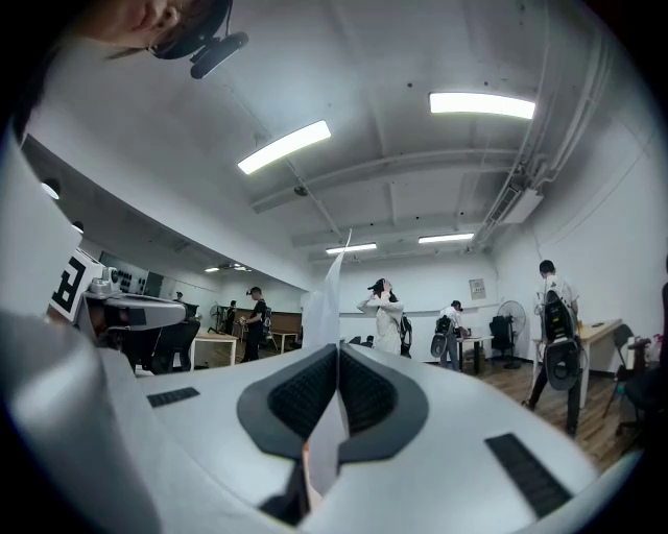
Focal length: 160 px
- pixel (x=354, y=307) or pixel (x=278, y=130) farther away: Pixel (x=354, y=307)
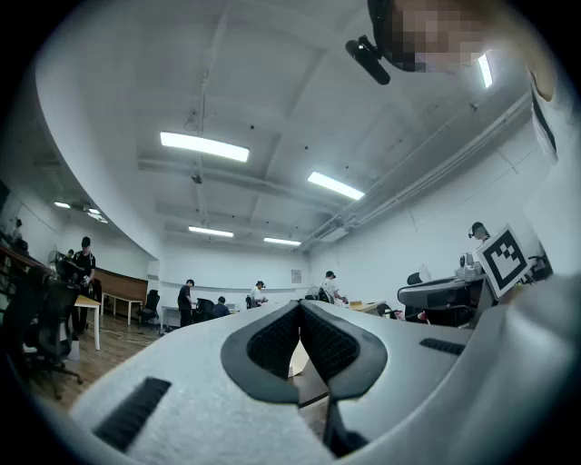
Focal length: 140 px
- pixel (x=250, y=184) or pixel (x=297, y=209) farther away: Pixel (x=297, y=209)
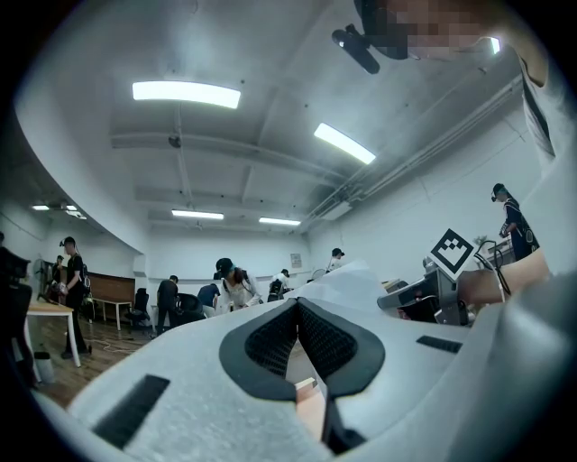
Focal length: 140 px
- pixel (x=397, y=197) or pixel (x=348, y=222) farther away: Pixel (x=348, y=222)
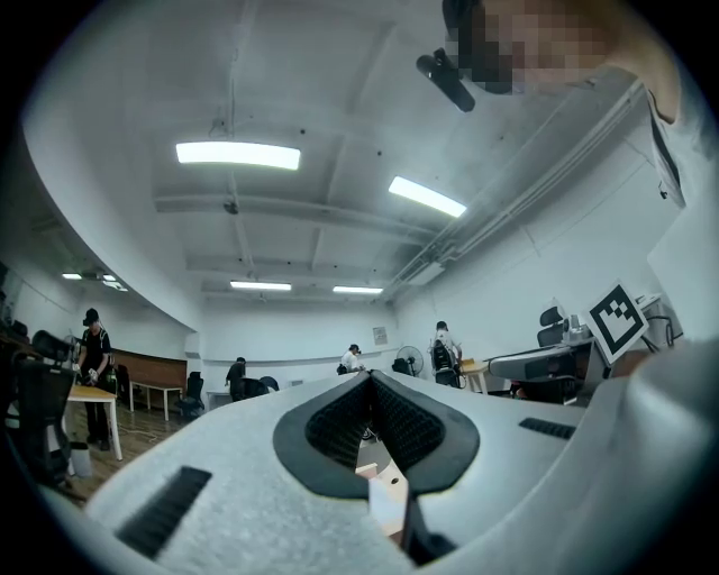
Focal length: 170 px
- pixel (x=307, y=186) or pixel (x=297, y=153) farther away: Pixel (x=307, y=186)
